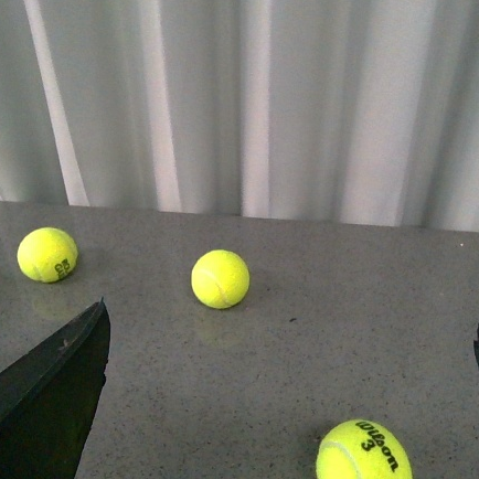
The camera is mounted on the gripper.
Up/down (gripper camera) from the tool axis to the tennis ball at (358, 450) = down
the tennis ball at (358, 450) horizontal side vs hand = right
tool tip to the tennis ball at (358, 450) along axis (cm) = 10.5
